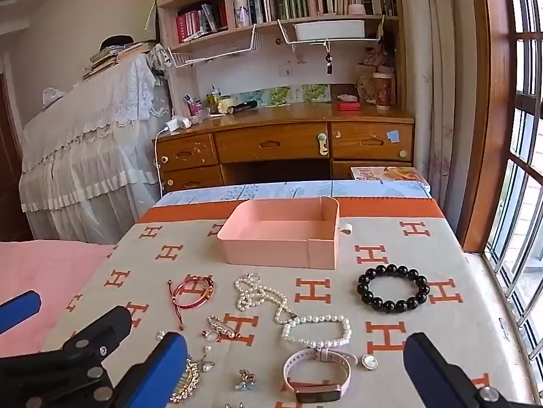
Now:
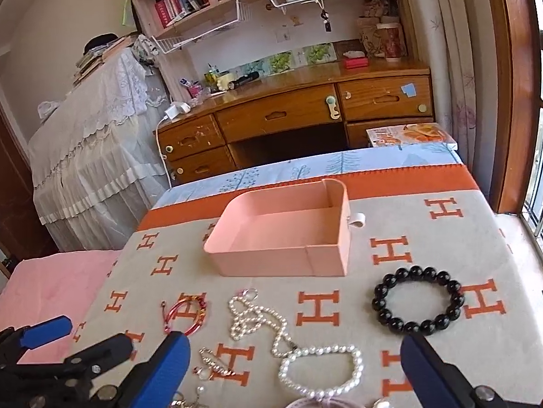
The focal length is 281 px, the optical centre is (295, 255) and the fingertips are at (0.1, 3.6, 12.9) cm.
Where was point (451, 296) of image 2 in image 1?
[419, 287]
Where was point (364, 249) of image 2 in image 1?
[349, 252]
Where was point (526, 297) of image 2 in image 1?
[480, 294]
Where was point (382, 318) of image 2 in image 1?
[366, 298]
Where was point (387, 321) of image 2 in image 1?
[369, 300]
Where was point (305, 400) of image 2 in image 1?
[306, 352]
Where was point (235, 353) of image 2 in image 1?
[240, 320]
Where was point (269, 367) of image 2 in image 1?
[272, 332]
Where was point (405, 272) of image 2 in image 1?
[383, 268]
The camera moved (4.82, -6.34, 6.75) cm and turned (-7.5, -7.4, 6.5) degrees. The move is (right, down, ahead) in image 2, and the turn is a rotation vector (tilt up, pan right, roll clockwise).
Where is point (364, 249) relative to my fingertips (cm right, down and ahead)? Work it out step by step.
In image 1: (349, 252)
Lens distortion: small
Corrected for the turn = (349, 252) rotated by (7.5, 7.4, -6.5) degrees = (386, 206)
Disparity in y = 206 - 249 = -43 px
Pixels from centre = 206 - 255 = -49 px
Depth = (focal length * move down - pixels from centre * move ahead) / disparity = (281 * (-6.34) - (-49) * 6.75) / (-43) = (-1781.54 - (-330.75)) / (-43) = -1450.79 / (-43) = 33.7 cm
Right of the camera = (x - centre x) * depth / focal length = (364 - 295) * 33.7 / 281 = 8.3 cm
Down from the camera = (y - centre y) * depth / focal length = (249 - 255) * 33.7 / 281 = -0.7 cm
From the fingertips = (right, down, depth) - fingertips = (8.3, -0.7, 33.7) - (0.1, 3.6, 12.9) = (8.2, -4.3, 20.8) cm
Between the fingers? no
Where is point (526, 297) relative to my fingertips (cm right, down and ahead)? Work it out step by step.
In image 1: (480, 294)
Lens distortion: too large to triangulate
Depth: about 21.8 cm
Right of the camera: about 24.3 cm
Down from the camera: about 4.5 cm
From the fingertips = (right, down, depth) - fingertips = (24.3, 4.5, 21.8) - (0.1, 3.6, 12.9) = (24.2, 0.9, 8.9) cm
Between the fingers? no
